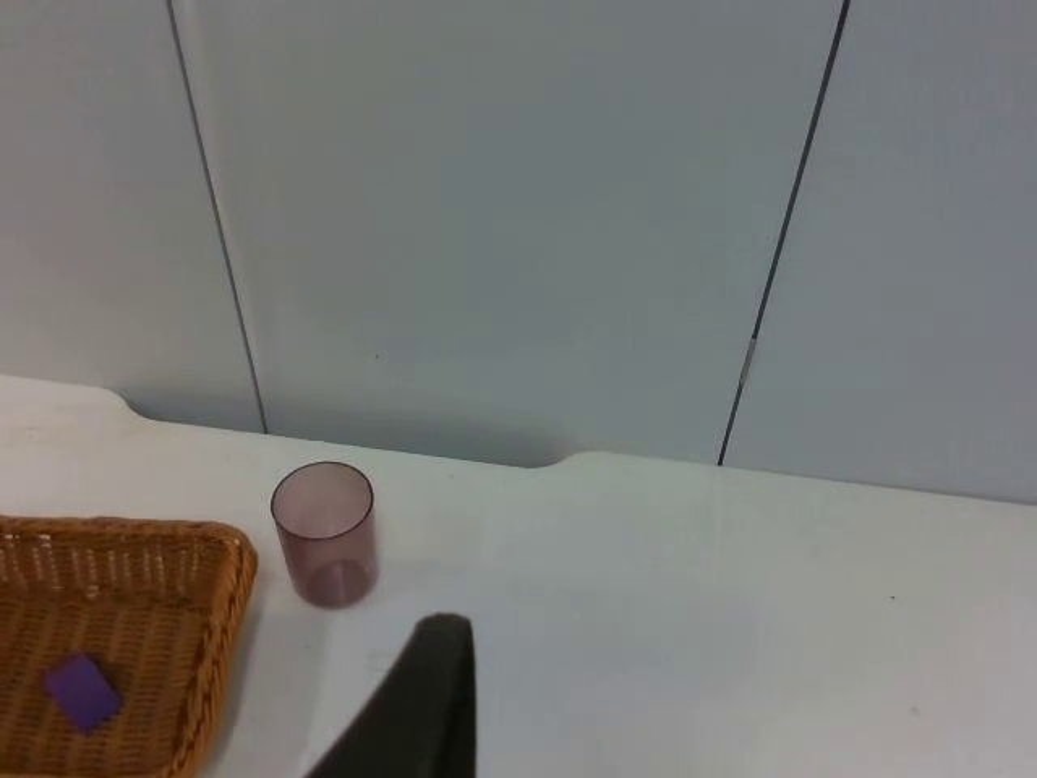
What would a ruler say the block is, lengthwise? Around 4.7 cm.
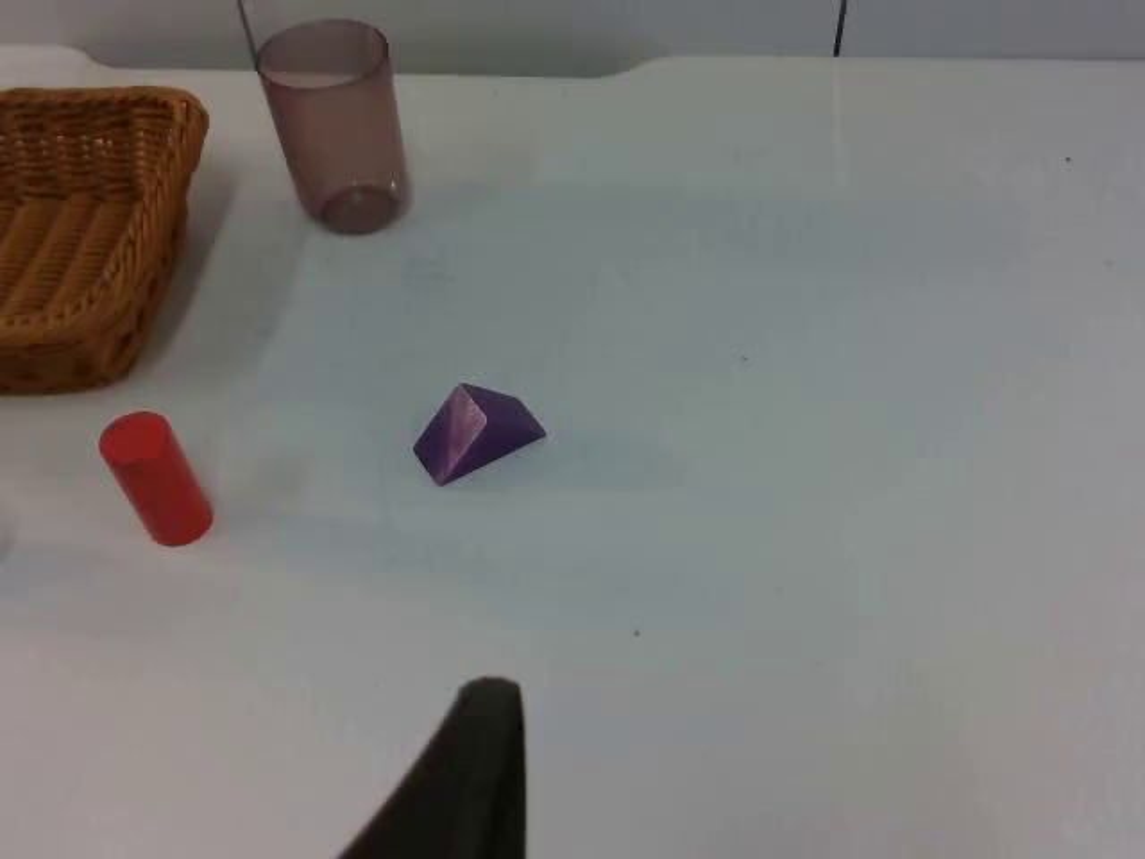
What would a ruler say the red cylinder is, lengthwise? Around 6.2 cm.
